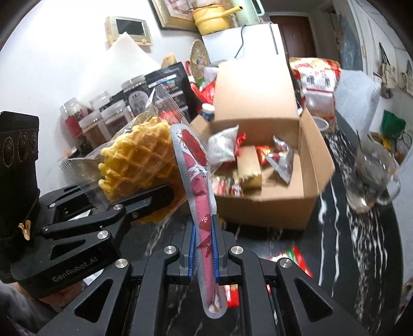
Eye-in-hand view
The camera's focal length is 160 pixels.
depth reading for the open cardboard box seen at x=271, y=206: 0.196m
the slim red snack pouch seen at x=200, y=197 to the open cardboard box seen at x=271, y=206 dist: 0.134m
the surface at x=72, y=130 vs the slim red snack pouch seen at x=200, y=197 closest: the slim red snack pouch seen at x=200, y=197
